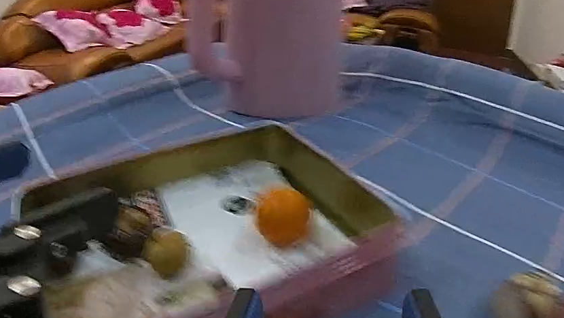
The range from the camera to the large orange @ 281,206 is 9.8 inches.
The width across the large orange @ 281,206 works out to 1.3 inches.
